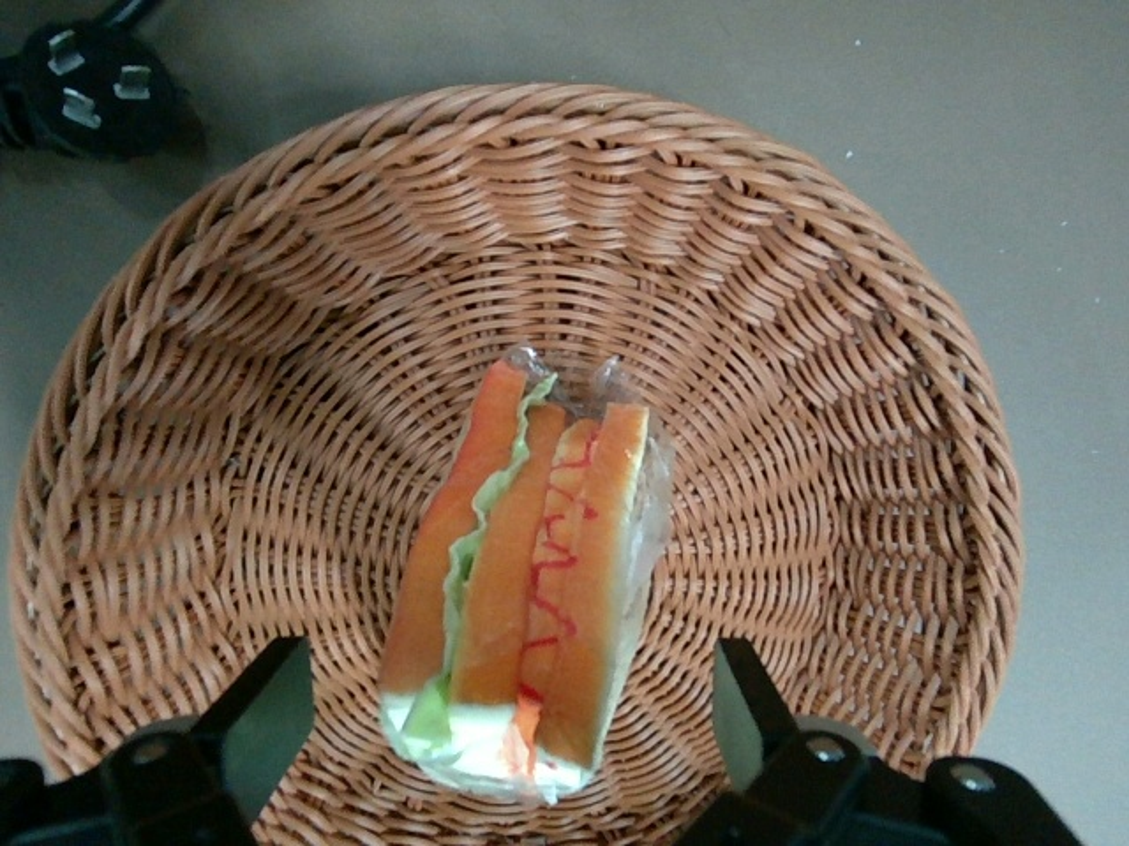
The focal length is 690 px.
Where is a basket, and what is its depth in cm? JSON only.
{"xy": [260, 392], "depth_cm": 21.9}
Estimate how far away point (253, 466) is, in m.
0.22
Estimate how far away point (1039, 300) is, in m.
0.26
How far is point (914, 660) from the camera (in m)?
0.23
